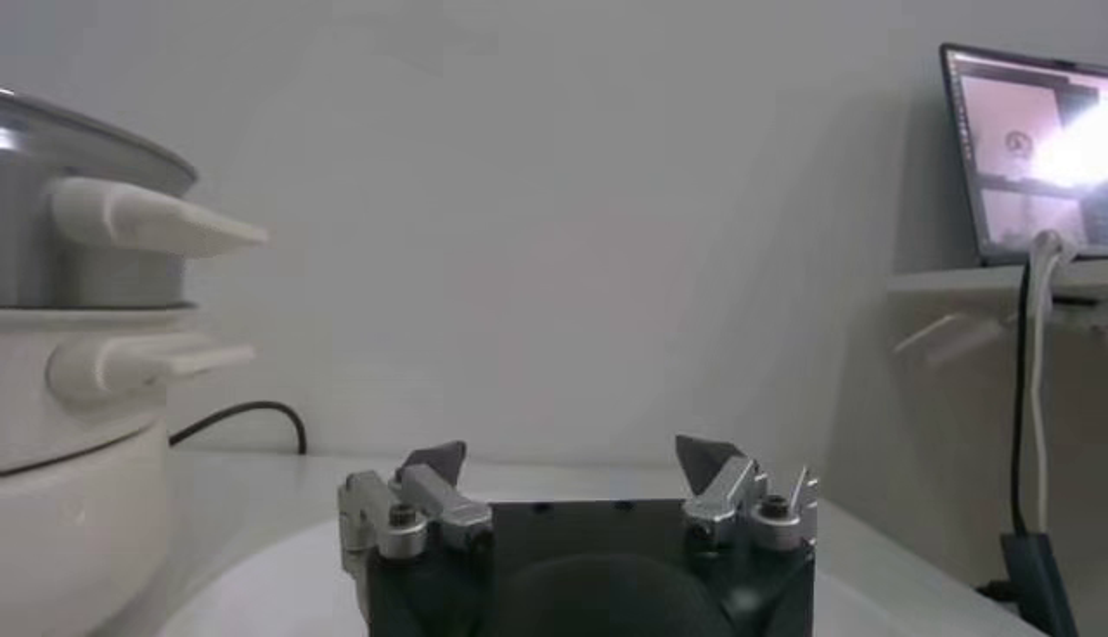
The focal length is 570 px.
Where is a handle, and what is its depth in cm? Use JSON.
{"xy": [109, 213], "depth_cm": 21.0}
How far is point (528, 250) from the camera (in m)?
0.598
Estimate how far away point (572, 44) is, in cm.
58.7
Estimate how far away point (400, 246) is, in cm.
57.3
